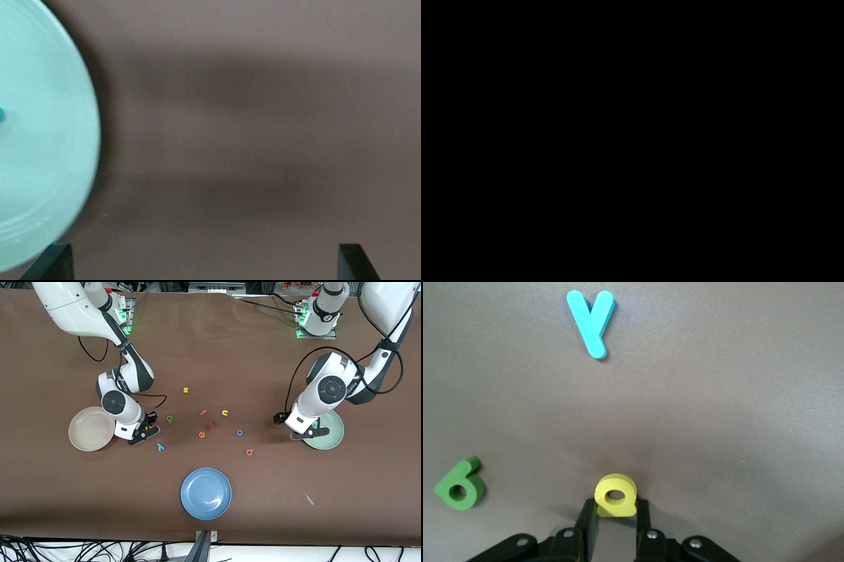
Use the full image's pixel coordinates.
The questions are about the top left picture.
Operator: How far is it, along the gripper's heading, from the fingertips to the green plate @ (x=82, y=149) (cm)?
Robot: 9.6 cm.
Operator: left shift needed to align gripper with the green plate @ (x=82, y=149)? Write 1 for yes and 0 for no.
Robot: 1
